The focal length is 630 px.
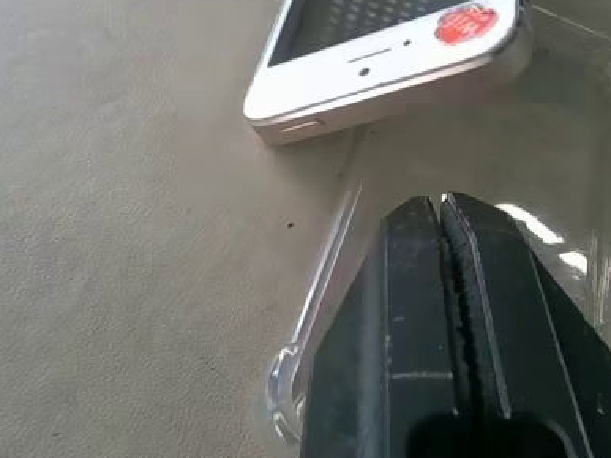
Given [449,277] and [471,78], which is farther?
[471,78]

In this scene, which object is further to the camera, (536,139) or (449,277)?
(536,139)

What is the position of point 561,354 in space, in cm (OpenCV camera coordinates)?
(2.5, 1.3, 6.0)

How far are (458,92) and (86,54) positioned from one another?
76 mm

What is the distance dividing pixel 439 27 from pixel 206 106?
5.0 centimetres

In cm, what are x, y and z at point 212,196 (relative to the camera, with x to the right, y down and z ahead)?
(-1.7, -0.6, 11.8)

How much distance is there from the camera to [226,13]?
0.467 ft

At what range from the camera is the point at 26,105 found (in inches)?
4.77

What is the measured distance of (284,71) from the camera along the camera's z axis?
0.124m

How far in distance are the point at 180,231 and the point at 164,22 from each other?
0.052m

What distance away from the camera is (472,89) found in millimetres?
104

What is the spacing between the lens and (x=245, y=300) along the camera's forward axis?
10.8cm

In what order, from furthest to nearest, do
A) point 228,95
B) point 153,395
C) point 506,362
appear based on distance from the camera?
point 228,95, point 153,395, point 506,362

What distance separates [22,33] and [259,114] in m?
0.052

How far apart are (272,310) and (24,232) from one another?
0.140ft

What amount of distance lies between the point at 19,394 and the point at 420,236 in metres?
0.062

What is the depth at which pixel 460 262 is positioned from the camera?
0.073m

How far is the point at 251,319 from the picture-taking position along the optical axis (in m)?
0.107

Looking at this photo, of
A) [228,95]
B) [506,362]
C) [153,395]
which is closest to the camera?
[506,362]

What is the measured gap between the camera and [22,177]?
0.114 meters

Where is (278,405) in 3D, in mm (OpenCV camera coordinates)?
(-4, 27, 100)

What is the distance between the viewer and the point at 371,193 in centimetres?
12.5

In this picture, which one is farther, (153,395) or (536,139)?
(536,139)
